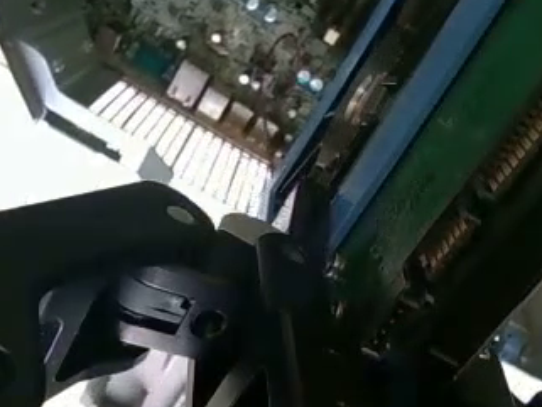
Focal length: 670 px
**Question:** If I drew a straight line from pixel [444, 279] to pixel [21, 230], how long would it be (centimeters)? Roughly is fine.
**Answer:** 6cm.

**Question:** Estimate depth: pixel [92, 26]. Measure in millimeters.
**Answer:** 429mm.

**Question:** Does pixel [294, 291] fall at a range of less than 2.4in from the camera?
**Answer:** No.

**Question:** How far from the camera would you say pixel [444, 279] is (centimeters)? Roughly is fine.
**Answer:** 11cm.

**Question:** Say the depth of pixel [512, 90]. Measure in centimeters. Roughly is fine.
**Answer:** 10cm.

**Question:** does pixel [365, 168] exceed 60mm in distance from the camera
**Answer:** Yes.

